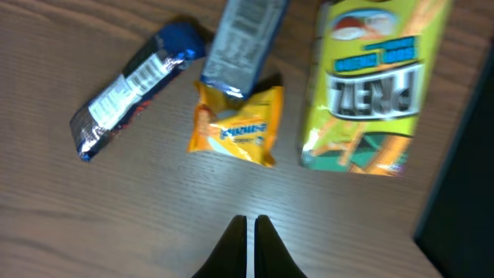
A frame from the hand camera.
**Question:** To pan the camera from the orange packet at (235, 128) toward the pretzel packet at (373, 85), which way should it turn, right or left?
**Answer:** Right

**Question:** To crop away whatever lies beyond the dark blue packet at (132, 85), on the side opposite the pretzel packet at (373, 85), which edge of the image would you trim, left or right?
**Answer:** Left

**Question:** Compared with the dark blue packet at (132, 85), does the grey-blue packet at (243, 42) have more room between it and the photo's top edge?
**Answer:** No

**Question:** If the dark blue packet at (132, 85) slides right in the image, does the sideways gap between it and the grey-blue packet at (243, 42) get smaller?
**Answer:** Yes

